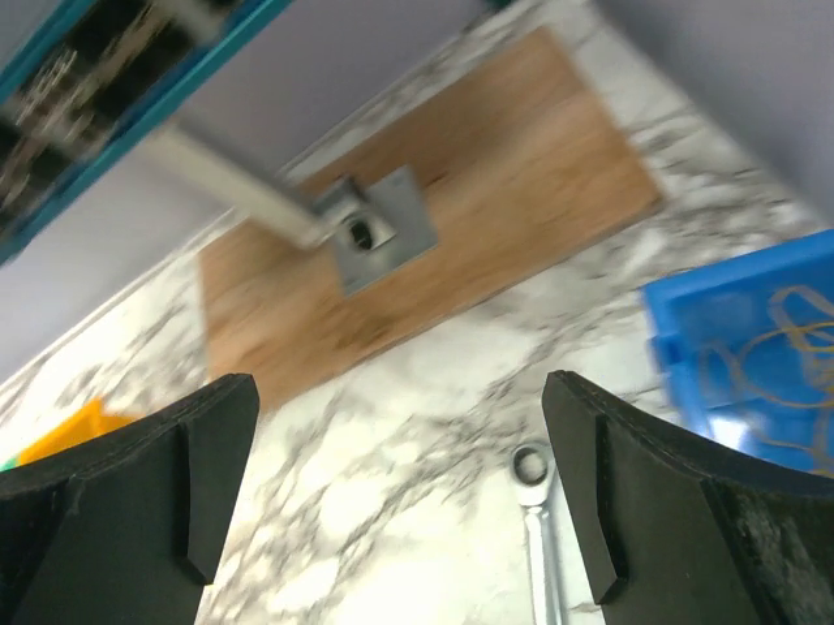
[request] How far does the TCP still need to travel forward to reach the level of the wrench at (x=531, y=461)?
[a] 6.9 cm [b] 13.9 cm
[reply] a
[request] whats the distance gripper tips -> the wooden board at (x=528, y=175)
[a] 225.0 cm [b] 60.9 cm [c] 31.7 cm [d] 117.1 cm
[reply] c
[request] For the next grasp on the wrench at (x=531, y=461), shift left or shift right?
[a] left [b] right
[reply] b
